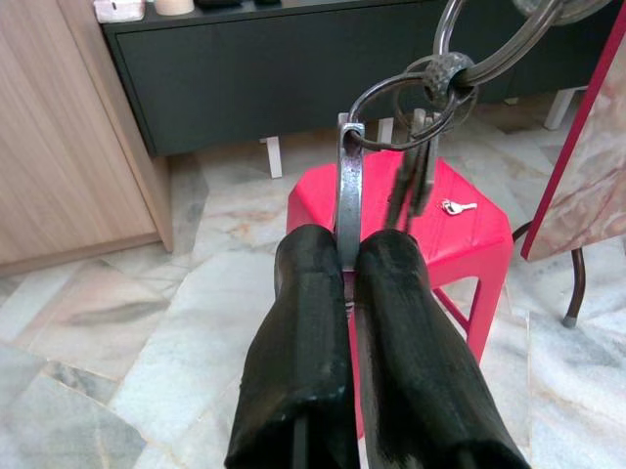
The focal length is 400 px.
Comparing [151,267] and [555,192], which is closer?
[555,192]

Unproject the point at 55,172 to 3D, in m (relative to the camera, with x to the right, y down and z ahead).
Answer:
(-0.592, -0.145, 0.891)

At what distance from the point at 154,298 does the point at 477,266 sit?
2.694 ft

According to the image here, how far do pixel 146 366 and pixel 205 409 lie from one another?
18.5 centimetres

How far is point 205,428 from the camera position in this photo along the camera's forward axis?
31.70 inches

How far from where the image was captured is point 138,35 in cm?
89.5

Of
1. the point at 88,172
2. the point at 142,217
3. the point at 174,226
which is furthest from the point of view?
the point at 174,226

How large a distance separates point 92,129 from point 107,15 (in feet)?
0.838

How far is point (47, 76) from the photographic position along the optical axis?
29.78 inches

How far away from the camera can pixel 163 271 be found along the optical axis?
1106mm

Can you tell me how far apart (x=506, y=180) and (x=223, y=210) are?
38.03 inches

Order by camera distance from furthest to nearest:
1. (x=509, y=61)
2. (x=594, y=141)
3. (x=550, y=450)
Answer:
(x=550, y=450), (x=594, y=141), (x=509, y=61)

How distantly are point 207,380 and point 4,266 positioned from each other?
64.3cm

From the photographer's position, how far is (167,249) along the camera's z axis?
3.711 ft

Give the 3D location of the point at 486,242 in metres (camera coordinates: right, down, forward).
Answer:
(0.236, 0.009, 0.548)

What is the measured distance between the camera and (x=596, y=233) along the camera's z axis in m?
0.796

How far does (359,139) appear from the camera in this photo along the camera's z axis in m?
0.095

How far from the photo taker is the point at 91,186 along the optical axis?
0.939 m

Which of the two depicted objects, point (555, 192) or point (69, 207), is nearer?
point (555, 192)

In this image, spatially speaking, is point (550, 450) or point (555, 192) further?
point (550, 450)

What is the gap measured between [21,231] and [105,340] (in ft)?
1.121

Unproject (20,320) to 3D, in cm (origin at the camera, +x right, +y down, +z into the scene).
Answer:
(-75.4, 21.5, 100.1)

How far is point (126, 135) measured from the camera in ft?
2.989
